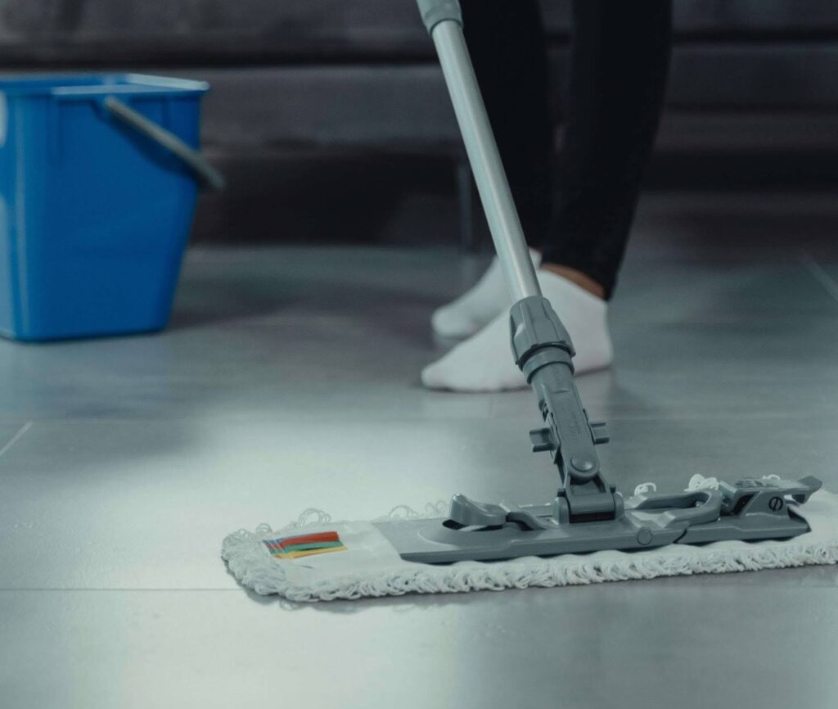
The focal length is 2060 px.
Is the yellow stripe on label @ (307, 553) or the white sock @ (497, 354) the nearer one?
[a] the white sock
[b] the yellow stripe on label

[b] the yellow stripe on label

From this vantage point, how far off is the bucket handle grip @ (167, 142)?
[a] 15.12 m
[b] 8.56 m
[c] 2.74 m
[d] 4.84 m

[c] 2.74 m

Let me check the distance from the mop swivel connector @ (561, 413) to the yellow stripe on label @ (307, 553).
[a] 0.42 m
[b] 0.14 m
[c] 0.24 m
[d] 0.73 m

[c] 0.24 m

Say how far the bucket handle grip @ (167, 142) is from the white sock @ (497, 354).
[a] 0.95 m
[b] 0.62 m

[b] 0.62 m

